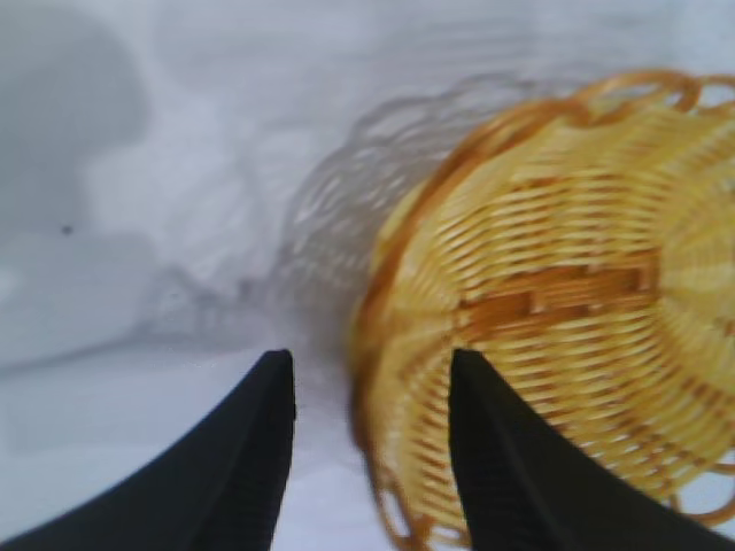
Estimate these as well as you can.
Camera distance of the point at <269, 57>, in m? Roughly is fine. 0.15 m
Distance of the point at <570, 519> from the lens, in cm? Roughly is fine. 7 cm
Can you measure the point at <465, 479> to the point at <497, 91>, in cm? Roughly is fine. 13 cm
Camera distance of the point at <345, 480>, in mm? 183 mm
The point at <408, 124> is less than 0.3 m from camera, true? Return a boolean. True
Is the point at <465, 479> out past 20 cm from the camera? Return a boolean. False
